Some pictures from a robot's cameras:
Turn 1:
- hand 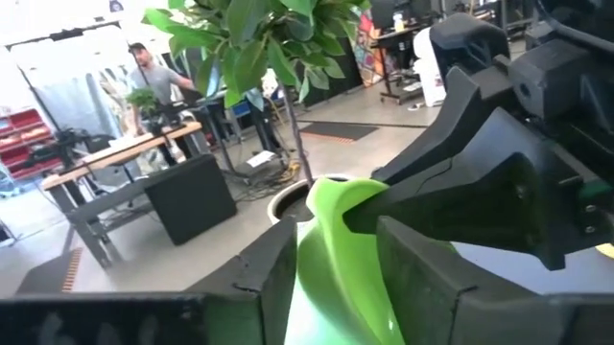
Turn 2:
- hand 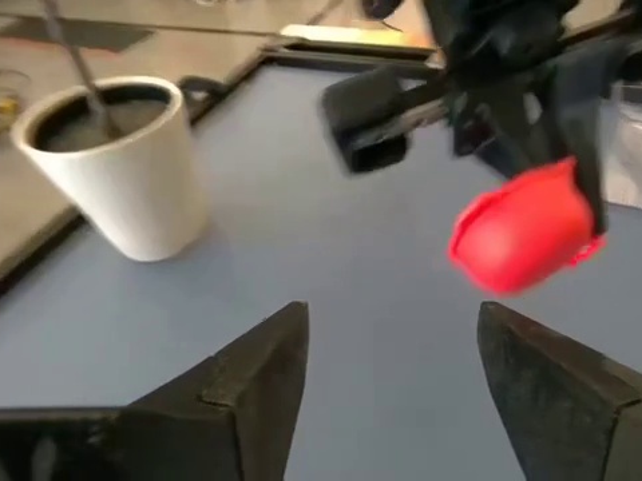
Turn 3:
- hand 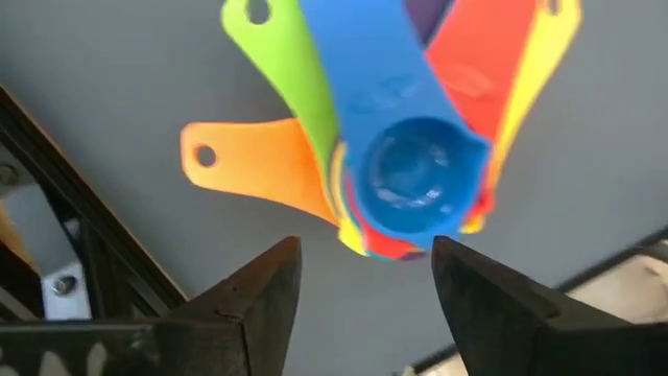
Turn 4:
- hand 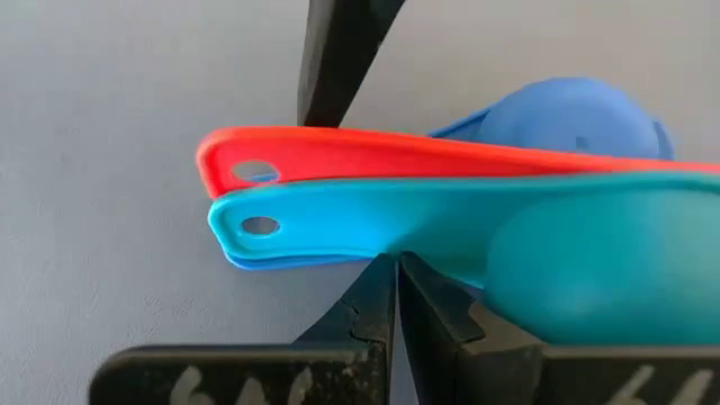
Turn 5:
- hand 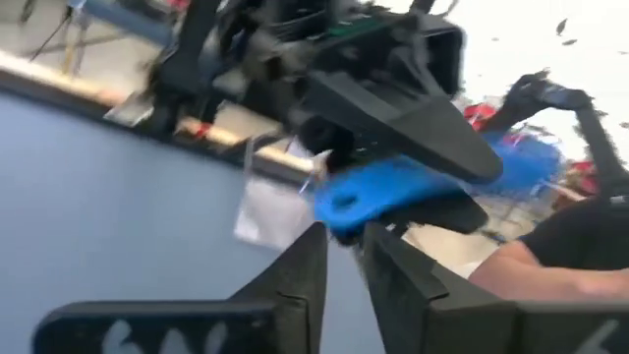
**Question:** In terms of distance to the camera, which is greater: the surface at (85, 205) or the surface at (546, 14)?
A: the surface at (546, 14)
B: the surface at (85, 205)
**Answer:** A

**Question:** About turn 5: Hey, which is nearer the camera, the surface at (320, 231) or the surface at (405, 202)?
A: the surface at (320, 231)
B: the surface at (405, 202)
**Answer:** A

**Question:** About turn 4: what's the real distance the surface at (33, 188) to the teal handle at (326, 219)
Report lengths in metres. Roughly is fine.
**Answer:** 0.1 metres

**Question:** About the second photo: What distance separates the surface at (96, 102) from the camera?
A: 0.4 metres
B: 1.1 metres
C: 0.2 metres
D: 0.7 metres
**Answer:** A

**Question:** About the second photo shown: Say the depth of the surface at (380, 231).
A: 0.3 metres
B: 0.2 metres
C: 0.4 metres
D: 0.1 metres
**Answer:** C

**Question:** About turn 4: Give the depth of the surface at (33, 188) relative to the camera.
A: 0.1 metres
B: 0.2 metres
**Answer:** A

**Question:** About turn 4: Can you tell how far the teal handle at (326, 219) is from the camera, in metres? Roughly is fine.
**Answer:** 0.1 metres

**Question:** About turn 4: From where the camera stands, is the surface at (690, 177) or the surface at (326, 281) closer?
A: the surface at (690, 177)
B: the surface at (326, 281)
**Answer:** A

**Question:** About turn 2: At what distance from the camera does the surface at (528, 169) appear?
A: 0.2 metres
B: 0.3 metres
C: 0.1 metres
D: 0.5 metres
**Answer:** A

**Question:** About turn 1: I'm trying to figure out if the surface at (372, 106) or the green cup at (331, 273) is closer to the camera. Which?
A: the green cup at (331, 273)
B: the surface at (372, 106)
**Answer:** A

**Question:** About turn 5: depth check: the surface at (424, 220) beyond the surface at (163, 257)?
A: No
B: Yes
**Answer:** A

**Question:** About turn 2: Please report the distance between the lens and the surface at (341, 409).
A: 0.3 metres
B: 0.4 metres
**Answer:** A

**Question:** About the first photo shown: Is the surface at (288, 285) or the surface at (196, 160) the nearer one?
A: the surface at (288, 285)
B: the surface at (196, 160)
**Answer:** A

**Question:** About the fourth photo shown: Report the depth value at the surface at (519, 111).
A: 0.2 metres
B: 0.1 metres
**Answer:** B

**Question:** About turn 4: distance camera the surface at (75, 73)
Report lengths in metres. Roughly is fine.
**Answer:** 0.1 metres

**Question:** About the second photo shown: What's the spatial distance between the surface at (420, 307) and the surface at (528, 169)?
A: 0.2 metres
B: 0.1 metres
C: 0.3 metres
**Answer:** A

